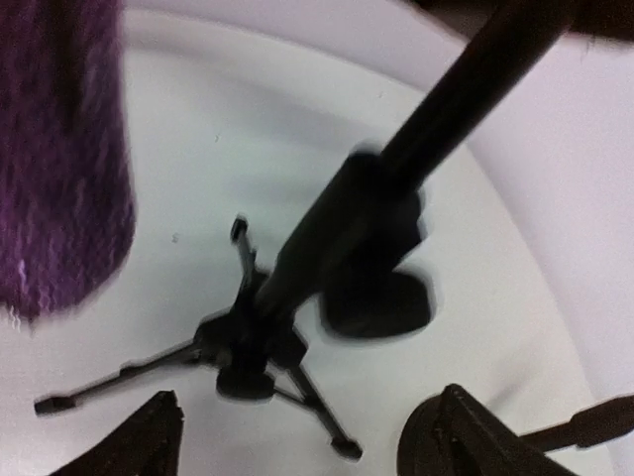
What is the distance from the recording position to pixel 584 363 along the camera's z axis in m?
0.409

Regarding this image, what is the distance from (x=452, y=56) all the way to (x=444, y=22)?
2.272 ft

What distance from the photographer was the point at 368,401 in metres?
0.216

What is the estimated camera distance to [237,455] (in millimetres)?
160

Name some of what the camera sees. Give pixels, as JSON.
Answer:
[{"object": "tripod stand", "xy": [327, 238]}]

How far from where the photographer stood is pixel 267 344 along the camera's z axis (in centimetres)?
12.2

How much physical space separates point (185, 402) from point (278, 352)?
0.084m

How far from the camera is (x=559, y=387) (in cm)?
33.4

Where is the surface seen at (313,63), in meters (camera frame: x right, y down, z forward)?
(0.005, -0.270, 0.482)

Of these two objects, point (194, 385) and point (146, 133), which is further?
point (146, 133)

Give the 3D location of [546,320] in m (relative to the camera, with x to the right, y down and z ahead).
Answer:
(0.338, 0.118, 0.398)

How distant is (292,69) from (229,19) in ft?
0.457

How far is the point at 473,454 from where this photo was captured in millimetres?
70

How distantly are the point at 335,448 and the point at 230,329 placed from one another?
126 mm

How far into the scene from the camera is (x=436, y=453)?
0.195 meters

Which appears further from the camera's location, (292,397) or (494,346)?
(494,346)

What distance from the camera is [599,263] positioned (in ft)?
1.322

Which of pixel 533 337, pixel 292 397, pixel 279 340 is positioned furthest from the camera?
pixel 533 337
